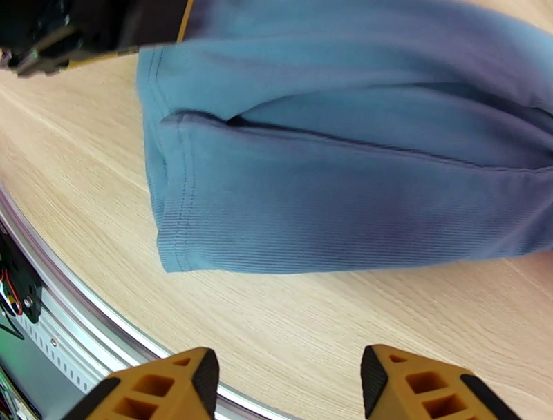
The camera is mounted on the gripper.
**Question:** How far is the spot at pixel (322, 110) to the spot at pixel (242, 393)?
A) 4.9 cm
B) 20.0 cm
C) 7.8 cm
D) 12.5 cm
**Answer:** B)

**Question:** How far is the spot at pixel (287, 65) to the spot at pixel (284, 66)?
**Answer:** 0.2 cm

**Question:** How far is the spot at pixel (79, 318) to the spot at pixel (283, 270)?
A) 19.7 cm
B) 35.3 cm
C) 63.4 cm
D) 11.0 cm
**Answer:** A)

**Question:** From where this photo was taken, how far away is the spot at pixel (79, 318)?
A) 19.4 cm
B) 40.4 cm
**Answer:** A)

